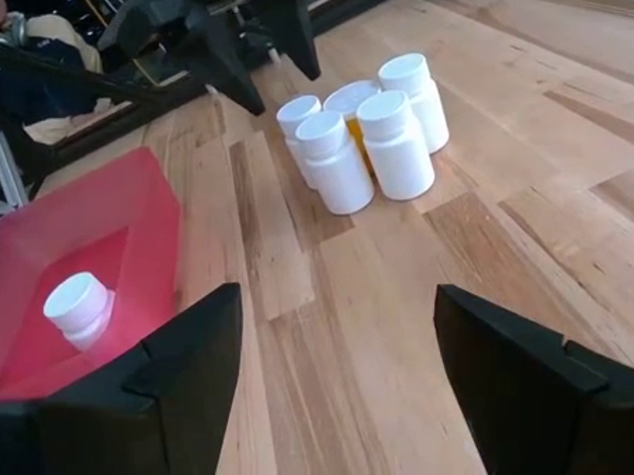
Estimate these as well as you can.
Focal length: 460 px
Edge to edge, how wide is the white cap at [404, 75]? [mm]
34 millimetres
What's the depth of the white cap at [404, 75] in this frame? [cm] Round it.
32 centimetres
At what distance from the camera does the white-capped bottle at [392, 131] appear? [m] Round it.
0.30 metres
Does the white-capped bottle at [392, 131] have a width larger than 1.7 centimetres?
Yes
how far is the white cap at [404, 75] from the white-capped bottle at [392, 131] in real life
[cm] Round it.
5 centimetres
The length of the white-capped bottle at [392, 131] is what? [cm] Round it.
8 centimetres
